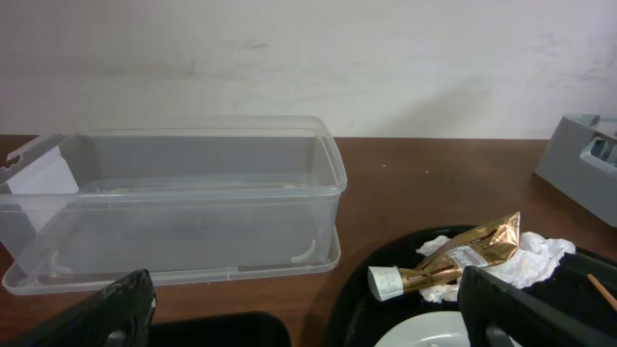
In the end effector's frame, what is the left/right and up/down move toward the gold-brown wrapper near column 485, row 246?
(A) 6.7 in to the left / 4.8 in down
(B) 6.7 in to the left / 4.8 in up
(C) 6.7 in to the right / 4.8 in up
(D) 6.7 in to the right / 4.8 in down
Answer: D
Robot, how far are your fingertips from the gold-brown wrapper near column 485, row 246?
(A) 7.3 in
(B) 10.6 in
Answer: B
